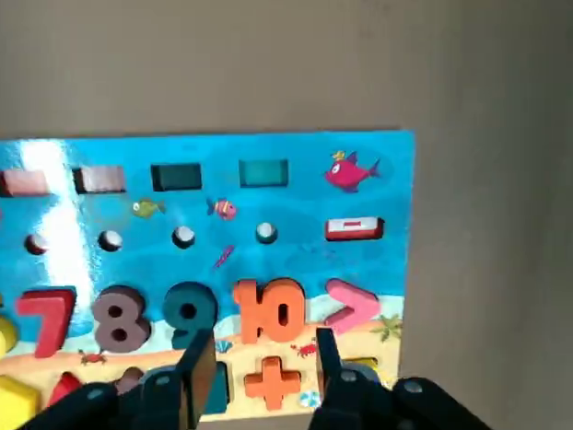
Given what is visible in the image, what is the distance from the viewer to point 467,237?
0.686 feet

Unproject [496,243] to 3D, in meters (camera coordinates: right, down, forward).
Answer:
(0.126, 0.017, 0.212)

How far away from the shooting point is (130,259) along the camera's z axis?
19.4cm

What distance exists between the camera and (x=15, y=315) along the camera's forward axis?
19.5 cm

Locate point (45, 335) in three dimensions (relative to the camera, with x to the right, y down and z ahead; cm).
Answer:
(-13.4, 6.7, 19.7)

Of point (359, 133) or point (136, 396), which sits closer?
point (136, 396)

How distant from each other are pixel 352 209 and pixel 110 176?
129mm

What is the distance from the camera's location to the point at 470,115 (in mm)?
191

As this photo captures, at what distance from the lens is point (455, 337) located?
0.745 feet

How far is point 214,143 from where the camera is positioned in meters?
0.182

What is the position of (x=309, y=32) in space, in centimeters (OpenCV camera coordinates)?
(1.1, -8.9, 17.3)

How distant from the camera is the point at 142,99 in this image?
6.91 inches

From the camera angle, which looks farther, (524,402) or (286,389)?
(524,402)

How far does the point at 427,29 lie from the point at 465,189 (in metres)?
0.088

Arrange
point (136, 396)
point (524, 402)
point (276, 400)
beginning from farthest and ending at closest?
1. point (524, 402)
2. point (276, 400)
3. point (136, 396)

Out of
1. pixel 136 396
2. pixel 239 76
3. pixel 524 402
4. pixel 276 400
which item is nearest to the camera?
pixel 136 396

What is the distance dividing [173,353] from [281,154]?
13.3 centimetres

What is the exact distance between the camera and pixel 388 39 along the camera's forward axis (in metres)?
0.177

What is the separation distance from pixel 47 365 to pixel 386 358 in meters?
0.203

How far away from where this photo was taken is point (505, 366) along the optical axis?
0.237 meters

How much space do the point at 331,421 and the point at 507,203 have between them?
0.593 ft

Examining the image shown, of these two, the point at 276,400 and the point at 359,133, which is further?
the point at 276,400

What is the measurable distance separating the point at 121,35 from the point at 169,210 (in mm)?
87
